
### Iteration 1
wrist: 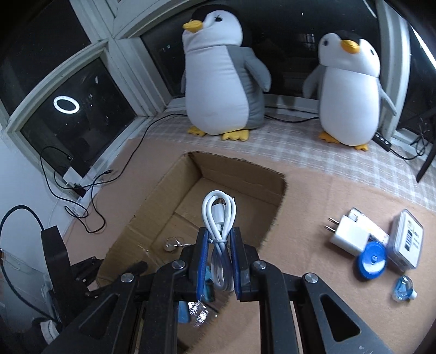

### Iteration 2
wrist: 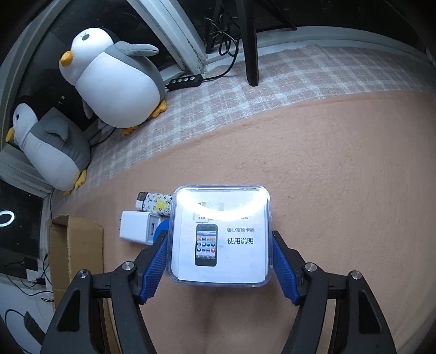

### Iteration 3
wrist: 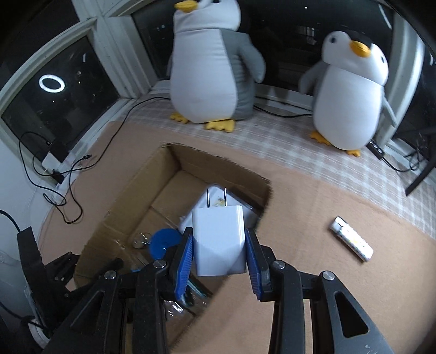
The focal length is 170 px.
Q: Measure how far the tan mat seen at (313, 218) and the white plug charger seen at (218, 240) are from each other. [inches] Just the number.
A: 6.4
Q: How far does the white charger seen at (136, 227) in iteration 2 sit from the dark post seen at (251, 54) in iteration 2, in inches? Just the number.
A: 9.7
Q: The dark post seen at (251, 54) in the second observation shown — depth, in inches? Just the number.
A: 6.3
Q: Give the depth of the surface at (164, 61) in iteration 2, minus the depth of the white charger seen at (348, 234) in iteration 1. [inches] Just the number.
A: 4.0
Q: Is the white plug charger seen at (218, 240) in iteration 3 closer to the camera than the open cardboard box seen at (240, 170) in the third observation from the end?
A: Yes
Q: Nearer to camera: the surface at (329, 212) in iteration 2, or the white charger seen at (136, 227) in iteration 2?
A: surface at (329, 212) in iteration 2
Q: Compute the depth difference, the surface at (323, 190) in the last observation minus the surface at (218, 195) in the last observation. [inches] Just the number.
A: 1.2
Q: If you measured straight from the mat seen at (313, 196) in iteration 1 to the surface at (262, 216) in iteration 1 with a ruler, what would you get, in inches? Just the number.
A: 3.3
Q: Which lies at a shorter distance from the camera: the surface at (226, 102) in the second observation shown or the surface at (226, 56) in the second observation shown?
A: surface at (226, 102) in the second observation shown
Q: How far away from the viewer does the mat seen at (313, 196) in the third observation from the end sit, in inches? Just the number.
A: 8.6
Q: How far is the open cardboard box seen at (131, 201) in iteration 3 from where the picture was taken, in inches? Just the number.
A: 8.6
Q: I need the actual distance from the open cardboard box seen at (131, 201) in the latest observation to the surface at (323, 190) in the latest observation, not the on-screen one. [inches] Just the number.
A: 11.1
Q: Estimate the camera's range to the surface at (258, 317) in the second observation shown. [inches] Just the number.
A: 4.5
